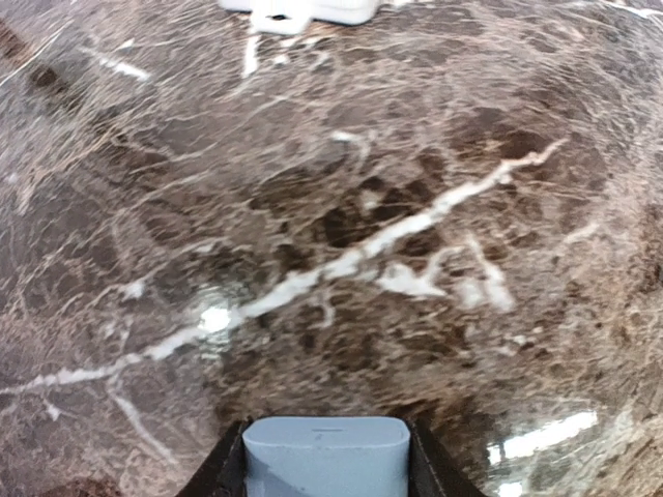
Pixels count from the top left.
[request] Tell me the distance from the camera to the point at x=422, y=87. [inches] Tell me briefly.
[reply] About 4.9 inches.
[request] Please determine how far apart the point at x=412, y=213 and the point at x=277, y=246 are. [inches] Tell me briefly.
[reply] Looks like 1.8 inches.
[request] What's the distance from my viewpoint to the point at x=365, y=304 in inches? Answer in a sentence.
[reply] The depth is 4.2 inches.
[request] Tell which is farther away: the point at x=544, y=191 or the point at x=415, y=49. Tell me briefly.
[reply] Probably the point at x=415, y=49.
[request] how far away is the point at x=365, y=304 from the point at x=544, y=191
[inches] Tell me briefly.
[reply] Straight line: 3.0 inches.
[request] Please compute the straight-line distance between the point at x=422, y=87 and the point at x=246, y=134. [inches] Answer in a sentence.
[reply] The distance is about 2.7 inches.
